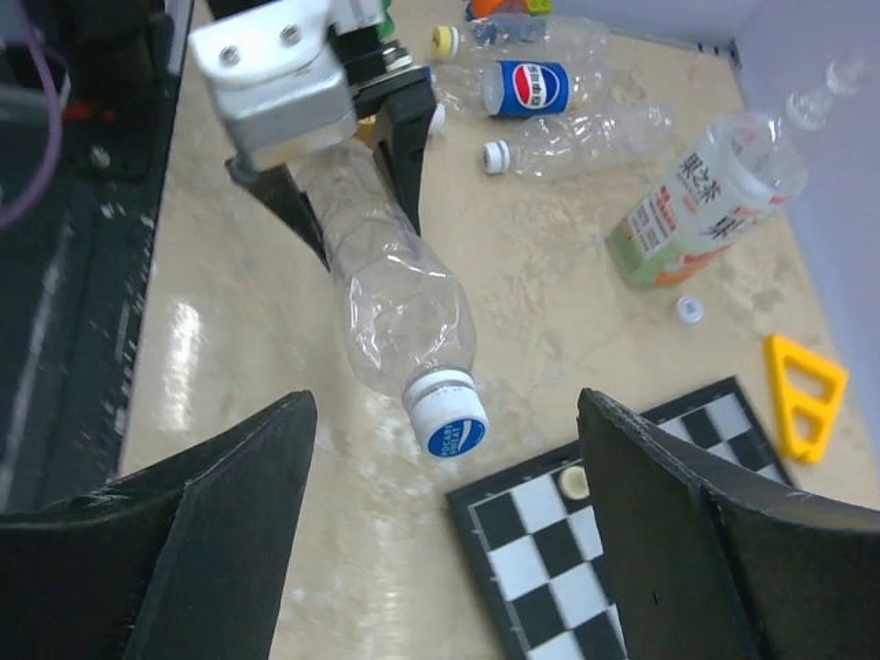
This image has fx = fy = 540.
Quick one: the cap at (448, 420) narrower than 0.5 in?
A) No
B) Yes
A)
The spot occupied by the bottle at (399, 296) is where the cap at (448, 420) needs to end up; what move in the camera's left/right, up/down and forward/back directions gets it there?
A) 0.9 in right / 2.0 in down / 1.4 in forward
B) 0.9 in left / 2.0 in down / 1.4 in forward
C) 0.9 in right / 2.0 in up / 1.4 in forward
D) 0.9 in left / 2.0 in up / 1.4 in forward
D)
